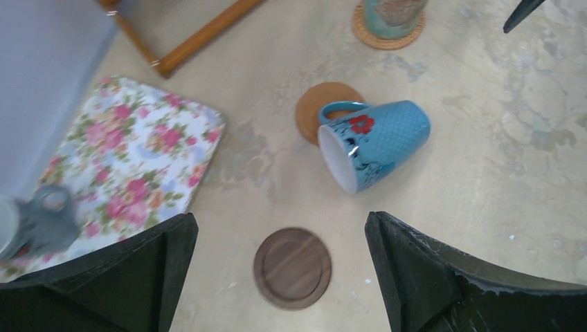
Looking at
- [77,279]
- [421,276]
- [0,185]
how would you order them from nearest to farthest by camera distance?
1. [77,279]
2. [421,276]
3. [0,185]

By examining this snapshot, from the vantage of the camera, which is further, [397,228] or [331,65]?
[331,65]

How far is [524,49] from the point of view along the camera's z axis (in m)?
0.39

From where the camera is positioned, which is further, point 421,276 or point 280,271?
point 280,271

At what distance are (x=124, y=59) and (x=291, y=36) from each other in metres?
0.28

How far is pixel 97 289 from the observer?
76mm

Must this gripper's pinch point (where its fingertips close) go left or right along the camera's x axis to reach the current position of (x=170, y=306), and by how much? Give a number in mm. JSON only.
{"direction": "left", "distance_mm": 44}

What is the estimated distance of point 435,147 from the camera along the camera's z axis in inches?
14.69

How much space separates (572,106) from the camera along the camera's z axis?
14.24 inches

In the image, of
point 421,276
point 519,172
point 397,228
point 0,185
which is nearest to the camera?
point 421,276

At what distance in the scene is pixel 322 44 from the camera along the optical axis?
17.36 inches

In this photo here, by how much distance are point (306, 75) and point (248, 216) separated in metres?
0.22

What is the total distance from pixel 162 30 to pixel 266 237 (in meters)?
0.39

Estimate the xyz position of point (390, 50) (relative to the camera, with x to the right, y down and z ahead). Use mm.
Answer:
(131, -168, 421)

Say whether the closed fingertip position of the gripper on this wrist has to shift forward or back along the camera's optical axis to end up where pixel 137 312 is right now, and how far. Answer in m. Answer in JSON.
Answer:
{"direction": "back", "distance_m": 0.054}

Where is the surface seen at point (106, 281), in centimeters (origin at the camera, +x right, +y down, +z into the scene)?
(-5.2, 3.0, 8.0)

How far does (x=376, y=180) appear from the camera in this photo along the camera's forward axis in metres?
0.32

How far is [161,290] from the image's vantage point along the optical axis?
0.11 meters

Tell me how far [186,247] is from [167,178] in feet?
1.01

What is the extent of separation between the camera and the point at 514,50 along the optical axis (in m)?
0.39

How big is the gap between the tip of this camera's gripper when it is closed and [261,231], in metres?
0.24

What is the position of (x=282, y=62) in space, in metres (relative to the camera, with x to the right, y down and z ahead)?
(-0.024, -0.158, 0.442)

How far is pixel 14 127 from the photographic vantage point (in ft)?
1.31

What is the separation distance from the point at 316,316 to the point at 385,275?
9.76 inches

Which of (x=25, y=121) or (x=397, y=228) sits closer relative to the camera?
(x=397, y=228)

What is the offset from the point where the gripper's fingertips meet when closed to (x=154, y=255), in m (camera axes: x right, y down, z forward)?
(-0.044, 0.006, -0.042)

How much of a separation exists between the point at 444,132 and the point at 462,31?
15.7 cm
